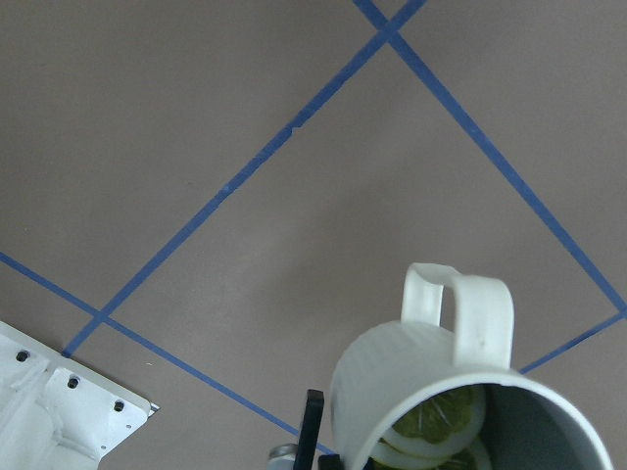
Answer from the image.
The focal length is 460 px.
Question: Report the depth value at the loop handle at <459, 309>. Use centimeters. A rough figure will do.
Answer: ~16 centimeters

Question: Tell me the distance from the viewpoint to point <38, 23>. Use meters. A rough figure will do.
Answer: ~0.33 meters

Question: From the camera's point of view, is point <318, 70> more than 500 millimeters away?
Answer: Nope

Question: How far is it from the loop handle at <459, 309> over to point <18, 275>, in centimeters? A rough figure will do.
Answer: ~44 centimeters

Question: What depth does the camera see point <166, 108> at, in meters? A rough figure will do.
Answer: ~0.36 meters

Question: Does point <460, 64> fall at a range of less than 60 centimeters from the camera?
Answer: Yep

